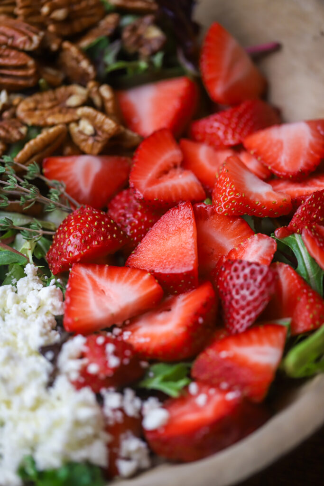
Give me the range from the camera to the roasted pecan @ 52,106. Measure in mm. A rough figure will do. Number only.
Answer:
280
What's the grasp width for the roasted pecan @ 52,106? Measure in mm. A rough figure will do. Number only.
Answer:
15
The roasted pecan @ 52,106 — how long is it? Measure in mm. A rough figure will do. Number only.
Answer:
32
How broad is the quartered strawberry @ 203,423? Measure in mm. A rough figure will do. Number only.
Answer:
22
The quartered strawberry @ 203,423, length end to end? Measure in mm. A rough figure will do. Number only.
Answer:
36
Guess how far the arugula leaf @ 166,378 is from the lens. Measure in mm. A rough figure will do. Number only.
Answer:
205
